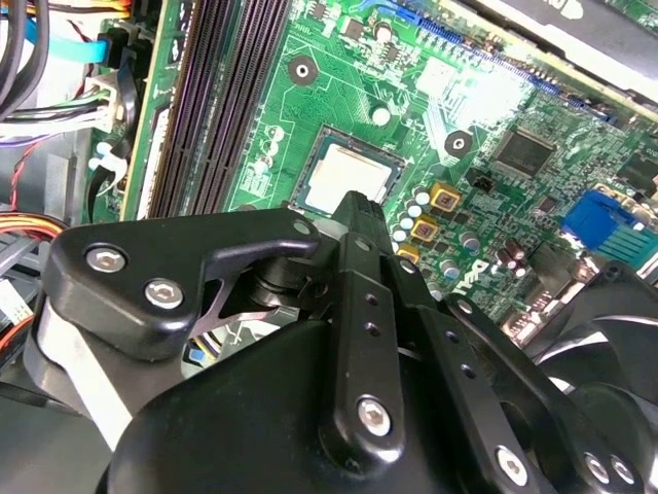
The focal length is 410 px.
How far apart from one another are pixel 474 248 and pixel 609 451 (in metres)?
0.13

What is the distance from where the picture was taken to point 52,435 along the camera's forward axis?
24.0 centimetres

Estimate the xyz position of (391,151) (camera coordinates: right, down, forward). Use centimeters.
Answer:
(2.9, -4.2, 18.6)

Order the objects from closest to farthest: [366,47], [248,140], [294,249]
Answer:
1. [294,249]
2. [366,47]
3. [248,140]

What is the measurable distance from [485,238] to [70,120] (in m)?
0.19

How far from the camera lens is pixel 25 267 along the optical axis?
0.24 meters

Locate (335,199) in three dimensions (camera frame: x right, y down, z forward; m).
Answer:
(0.004, -0.021, 0.192)

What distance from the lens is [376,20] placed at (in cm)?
15.8

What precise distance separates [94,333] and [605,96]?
132 millimetres

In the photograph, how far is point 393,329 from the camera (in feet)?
0.28

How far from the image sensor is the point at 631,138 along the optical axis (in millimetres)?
176

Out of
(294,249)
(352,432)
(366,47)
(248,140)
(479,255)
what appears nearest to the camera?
(352,432)

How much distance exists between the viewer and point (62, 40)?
0.422 feet

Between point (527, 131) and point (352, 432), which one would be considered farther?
point (527, 131)

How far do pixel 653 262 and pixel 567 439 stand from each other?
0.429 feet

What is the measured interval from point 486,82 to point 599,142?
6.0 centimetres

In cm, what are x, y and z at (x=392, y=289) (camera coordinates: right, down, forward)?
(1.8, 1.3, 11.4)

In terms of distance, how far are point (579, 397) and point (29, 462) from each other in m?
0.28

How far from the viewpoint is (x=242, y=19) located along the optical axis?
0.511 ft

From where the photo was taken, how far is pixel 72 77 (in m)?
0.19

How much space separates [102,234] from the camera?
76 mm

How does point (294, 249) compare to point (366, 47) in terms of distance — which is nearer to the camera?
point (294, 249)
